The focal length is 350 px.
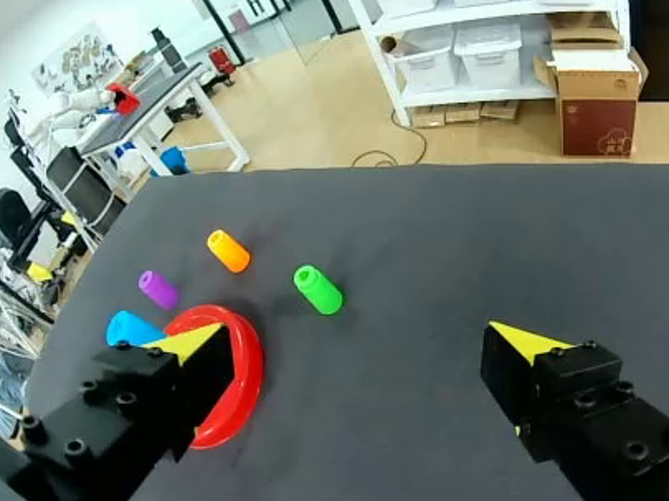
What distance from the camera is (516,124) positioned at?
4.614ft

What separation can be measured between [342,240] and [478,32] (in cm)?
148.8

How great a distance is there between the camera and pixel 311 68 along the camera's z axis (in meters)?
2.917

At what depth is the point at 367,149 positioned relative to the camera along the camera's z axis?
1785 mm

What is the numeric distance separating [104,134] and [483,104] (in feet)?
7.181

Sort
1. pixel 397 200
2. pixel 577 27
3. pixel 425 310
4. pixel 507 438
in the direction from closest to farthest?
pixel 507 438, pixel 425 310, pixel 397 200, pixel 577 27

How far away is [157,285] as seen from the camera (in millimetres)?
448

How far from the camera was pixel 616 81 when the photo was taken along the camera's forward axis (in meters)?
0.817

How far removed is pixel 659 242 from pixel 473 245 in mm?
191

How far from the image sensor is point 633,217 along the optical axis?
0.242 m

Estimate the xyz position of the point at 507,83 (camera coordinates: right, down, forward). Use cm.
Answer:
(78.0, -74.5, 130.8)

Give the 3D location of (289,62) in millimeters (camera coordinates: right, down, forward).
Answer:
(-520, -2001, 3349)

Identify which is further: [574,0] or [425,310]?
[574,0]

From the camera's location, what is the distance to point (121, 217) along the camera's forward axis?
2.528 ft

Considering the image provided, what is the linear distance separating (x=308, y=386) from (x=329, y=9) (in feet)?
13.330

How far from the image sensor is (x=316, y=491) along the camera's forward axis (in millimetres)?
246

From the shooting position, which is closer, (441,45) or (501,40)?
(501,40)

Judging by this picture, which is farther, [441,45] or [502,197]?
[441,45]

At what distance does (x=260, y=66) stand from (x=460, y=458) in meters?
4.351

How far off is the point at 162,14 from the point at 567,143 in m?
5.411

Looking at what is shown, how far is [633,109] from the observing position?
0.857m

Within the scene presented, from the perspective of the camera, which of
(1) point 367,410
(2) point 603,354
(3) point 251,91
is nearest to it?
(2) point 603,354

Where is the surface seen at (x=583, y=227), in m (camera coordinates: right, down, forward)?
(0.233, -0.015, 0.267)
